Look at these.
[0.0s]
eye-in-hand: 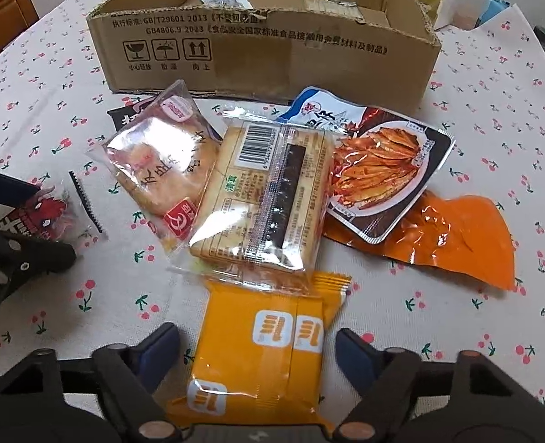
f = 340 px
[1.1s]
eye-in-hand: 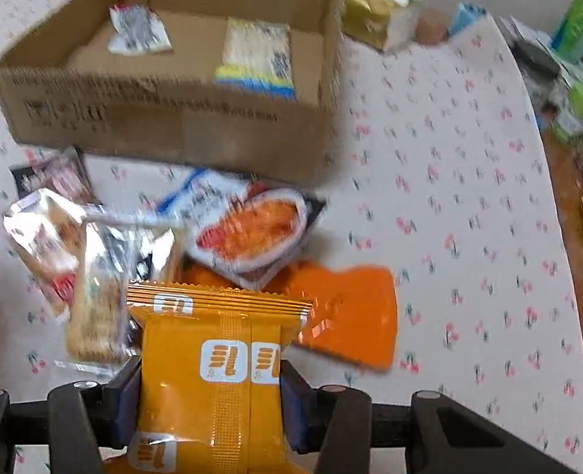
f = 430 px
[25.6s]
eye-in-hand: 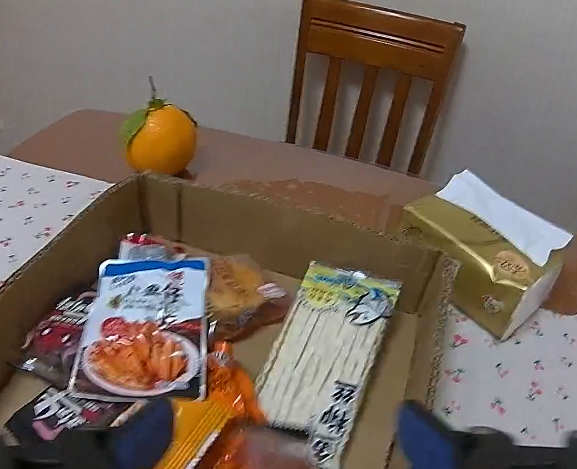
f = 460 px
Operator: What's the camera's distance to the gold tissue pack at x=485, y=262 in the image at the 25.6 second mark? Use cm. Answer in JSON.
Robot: {"estimate_cm": 34.7}
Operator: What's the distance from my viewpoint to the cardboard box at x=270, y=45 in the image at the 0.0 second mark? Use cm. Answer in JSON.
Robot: {"estimate_cm": 20.9}
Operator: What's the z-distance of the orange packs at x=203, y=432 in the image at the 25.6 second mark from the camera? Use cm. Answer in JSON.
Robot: {"estimate_cm": 19.5}
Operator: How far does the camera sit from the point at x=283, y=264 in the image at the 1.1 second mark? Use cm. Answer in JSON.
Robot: {"estimate_cm": 24.0}
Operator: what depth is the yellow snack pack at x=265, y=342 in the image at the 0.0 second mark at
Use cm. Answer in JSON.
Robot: {"estimate_cm": 13.0}
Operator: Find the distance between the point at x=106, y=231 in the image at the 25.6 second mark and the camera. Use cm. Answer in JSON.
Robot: {"estimate_cm": 34.1}
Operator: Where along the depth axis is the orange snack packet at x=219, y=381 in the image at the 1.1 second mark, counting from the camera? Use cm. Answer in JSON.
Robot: {"estimate_cm": 12.3}
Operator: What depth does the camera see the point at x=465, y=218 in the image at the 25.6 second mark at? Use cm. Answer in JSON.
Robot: {"estimate_cm": 38.5}
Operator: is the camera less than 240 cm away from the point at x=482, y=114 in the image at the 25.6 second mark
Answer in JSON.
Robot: {"estimate": true}
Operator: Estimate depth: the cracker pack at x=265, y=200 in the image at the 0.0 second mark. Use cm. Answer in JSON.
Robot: {"estimate_cm": 15.7}
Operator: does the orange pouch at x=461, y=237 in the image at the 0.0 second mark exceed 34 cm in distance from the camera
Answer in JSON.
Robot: {"estimate": false}
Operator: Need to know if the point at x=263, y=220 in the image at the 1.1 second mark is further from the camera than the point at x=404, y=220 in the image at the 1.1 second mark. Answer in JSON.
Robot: {"estimate": false}
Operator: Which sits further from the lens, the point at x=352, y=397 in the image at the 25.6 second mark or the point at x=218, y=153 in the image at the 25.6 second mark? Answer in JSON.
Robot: {"estimate": "point at x=218, y=153 in the image at the 25.6 second mark"}
